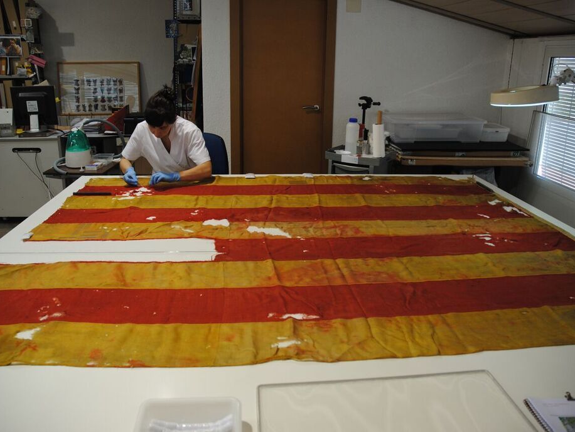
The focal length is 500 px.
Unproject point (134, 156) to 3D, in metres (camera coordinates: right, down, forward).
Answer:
(-0.95, -0.37, 3.09)

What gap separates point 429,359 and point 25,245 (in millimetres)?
1503

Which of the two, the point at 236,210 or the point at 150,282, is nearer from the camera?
the point at 150,282

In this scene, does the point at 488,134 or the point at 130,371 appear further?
the point at 488,134

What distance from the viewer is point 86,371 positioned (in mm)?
1203

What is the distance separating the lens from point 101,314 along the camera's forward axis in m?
1.42

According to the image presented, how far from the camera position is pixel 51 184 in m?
4.32

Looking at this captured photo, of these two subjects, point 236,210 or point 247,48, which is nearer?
point 236,210

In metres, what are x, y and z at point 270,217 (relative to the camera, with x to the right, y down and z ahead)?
(-0.07, 0.01, 2.19)

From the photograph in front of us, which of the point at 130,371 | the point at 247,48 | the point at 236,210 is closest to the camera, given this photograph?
the point at 130,371

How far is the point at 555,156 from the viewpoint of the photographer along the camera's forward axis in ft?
11.2

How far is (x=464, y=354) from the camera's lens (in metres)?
1.29

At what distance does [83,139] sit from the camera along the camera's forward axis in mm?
3379

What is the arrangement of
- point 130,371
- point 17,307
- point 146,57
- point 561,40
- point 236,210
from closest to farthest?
1. point 130,371
2. point 17,307
3. point 236,210
4. point 561,40
5. point 146,57

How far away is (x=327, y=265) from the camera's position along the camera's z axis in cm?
174

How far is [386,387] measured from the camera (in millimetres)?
1170

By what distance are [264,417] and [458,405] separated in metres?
0.44

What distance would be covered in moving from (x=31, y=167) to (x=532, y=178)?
403cm

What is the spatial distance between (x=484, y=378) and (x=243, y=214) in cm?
127

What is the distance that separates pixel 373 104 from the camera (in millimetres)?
3969

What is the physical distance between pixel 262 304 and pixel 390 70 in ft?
10.3

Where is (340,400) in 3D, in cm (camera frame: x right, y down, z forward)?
(12, 42, 113)

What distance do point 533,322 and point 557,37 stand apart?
270cm
